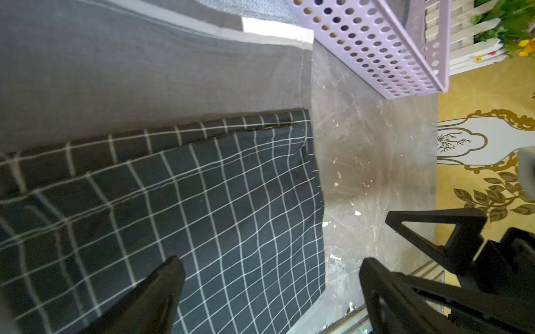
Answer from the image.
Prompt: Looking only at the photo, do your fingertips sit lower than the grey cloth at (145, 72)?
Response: yes

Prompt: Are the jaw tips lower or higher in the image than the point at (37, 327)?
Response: higher

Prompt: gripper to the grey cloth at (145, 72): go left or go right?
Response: left

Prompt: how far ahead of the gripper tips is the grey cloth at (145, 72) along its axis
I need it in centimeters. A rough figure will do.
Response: 7

